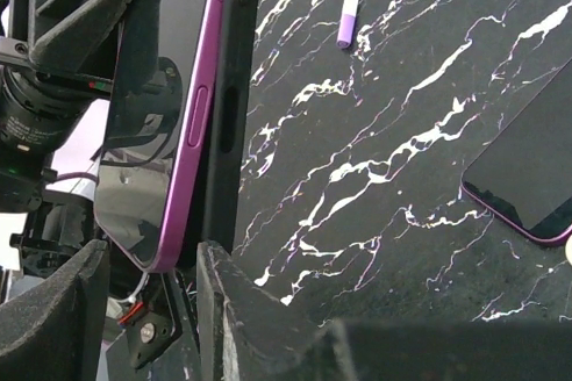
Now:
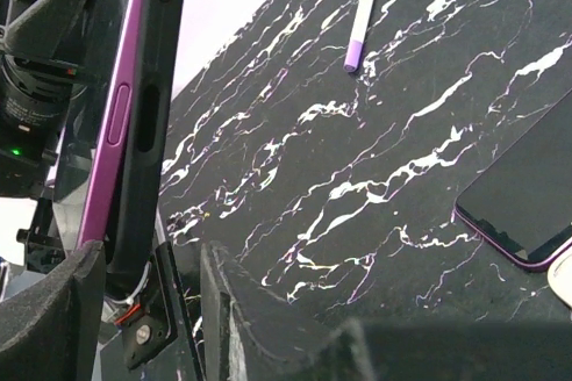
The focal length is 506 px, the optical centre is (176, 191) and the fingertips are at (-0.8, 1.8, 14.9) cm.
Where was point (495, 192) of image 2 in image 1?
[504, 163]
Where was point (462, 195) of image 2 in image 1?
[468, 170]
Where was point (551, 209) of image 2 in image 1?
[565, 178]
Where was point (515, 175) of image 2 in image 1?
[524, 145]
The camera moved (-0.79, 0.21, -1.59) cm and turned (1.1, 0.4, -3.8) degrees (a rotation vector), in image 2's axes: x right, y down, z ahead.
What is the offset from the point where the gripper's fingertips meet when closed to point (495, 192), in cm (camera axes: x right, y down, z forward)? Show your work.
Same point in image 1: (504, 163)
Lens distortion: small
Corrected for the turn = (504, 163) rotated by (-1.1, -0.4, 3.8) degrees = (500, 194)
Shift in x = 500 - 495 = 5 px, too small to triangulate
Depth by eye ≈ 31.2 cm
Right of the camera ≈ 19.9 cm
Down from the camera ≈ 0.1 cm
Offset = (right, down, depth) - fingertips = (19.9, 0.1, 31.2) - (-0.8, 1.8, 14.9) = (20.7, -1.7, 16.3) cm
Between the fingers? no
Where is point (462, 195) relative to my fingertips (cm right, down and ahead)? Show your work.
Same point in image 1: (468, 170)
Lens distortion: small
Corrected for the turn = (468, 170) rotated by (-1.1, -0.4, 3.8) degrees = (464, 199)
Shift in y = 199 - 195 = 4 px, too small to triangulate
Depth by eye ≈ 32.7 cm
Right of the camera = (x - centre x) · depth / focal length = (462 - 176) · 32.7 / 506 = 18.5 cm
Down from the camera = (y - centre y) · depth / focal length = (195 - 191) · 32.7 / 506 = 0.3 cm
Offset = (right, down, depth) - fingertips = (18.5, 0.3, 32.7) - (-0.8, 1.8, 14.9) = (19.3, -1.5, 17.8) cm
Between the fingers? no
